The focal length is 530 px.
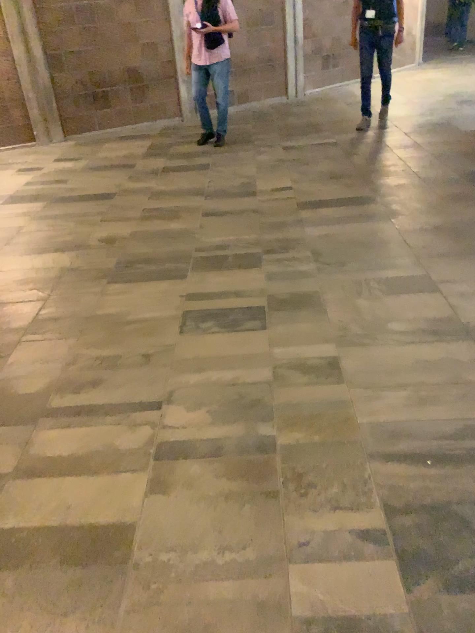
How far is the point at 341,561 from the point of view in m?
1.49

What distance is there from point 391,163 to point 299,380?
3372mm

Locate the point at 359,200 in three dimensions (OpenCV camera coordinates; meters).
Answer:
(0.96, -0.85, 4.12)

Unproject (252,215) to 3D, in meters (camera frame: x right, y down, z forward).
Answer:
(0.12, -0.72, 4.03)

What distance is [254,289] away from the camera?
297 centimetres

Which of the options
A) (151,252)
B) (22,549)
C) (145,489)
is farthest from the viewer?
(151,252)

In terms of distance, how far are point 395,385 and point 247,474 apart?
74cm

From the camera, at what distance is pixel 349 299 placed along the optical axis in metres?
2.78

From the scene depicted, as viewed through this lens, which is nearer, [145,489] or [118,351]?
[145,489]

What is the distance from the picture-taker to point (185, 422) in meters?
2.06

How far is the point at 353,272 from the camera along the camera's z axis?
306 cm

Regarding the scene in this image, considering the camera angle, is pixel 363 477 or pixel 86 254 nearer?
pixel 363 477

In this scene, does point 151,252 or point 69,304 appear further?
point 151,252

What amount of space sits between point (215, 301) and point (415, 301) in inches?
41.4

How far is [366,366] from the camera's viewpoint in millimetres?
2270

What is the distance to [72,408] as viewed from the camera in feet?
7.19

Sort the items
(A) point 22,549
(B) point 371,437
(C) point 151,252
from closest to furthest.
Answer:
1. (A) point 22,549
2. (B) point 371,437
3. (C) point 151,252

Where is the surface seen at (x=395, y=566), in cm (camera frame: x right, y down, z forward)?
(44, 71, 147)

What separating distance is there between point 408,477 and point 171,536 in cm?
78

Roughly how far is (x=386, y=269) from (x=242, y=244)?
983 millimetres

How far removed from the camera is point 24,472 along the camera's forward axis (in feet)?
6.23

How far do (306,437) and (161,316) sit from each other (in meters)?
1.17

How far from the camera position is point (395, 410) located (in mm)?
2012
